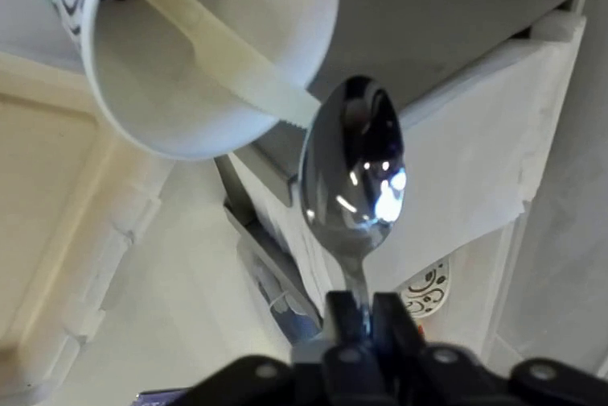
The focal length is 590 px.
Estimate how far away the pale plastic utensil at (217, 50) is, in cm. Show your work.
Actual size: about 1.7 cm
Edges: (202, 70), (233, 32)
Size in pixels = sqrt((233 - 202)^2 + (70 - 32)^2) = 49 px
Distance = focal length * actual size / size in pixels = 590 * 1.7 / 49 = 20.5 cm
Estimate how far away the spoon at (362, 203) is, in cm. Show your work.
Actual size: about 3.2 cm
Edges: (299, 192), (400, 210)
Size in pixels = sqrt((400 - 299)^2 + (210 - 192)^2) = 103 px
Distance = focal length * actual size / size in pixels = 590 * 3.2 / 103 = 18.3 cm
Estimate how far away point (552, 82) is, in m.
0.281
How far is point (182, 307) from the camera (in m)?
0.465
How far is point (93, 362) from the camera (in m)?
0.450
